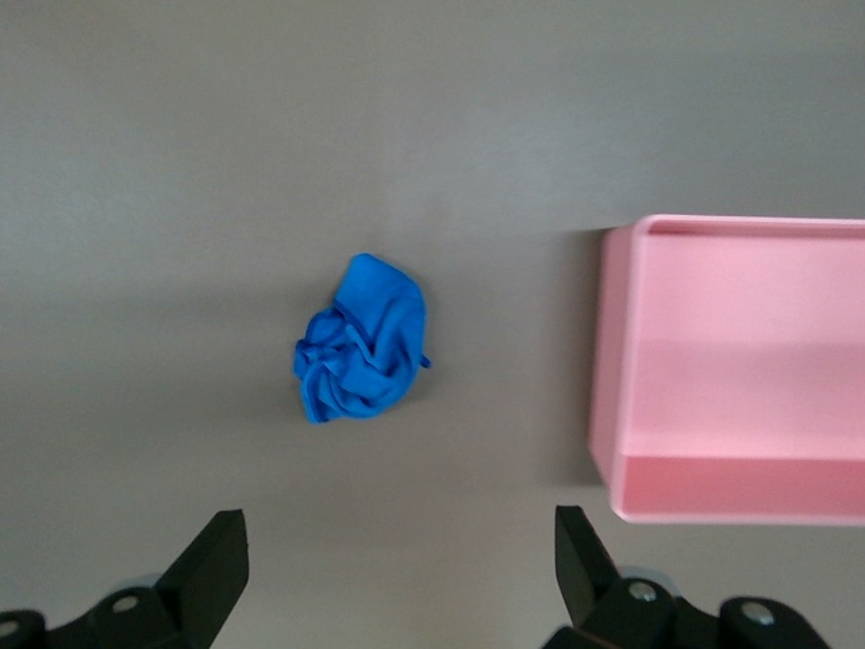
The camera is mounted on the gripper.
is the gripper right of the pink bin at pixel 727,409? no
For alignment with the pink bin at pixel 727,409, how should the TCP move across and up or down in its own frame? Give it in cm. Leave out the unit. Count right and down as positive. (28.9, 5.5)
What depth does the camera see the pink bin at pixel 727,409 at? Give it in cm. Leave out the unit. 48.9
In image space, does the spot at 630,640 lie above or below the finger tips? below
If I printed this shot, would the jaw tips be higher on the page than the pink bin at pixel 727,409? no
